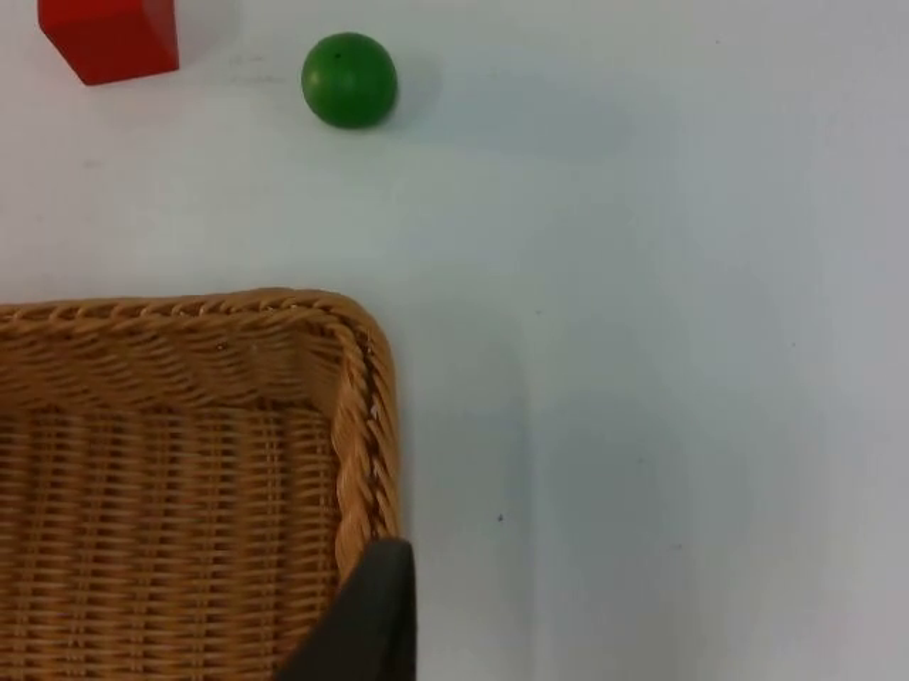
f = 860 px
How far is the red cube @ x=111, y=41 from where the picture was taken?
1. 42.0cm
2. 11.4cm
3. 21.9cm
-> 1
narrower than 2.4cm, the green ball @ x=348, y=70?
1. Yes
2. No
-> 2
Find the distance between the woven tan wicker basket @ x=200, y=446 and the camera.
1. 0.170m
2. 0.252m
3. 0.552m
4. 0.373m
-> 4
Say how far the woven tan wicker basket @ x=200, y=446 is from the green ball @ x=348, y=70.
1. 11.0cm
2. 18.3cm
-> 2
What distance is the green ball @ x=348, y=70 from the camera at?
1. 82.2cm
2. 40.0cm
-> 2
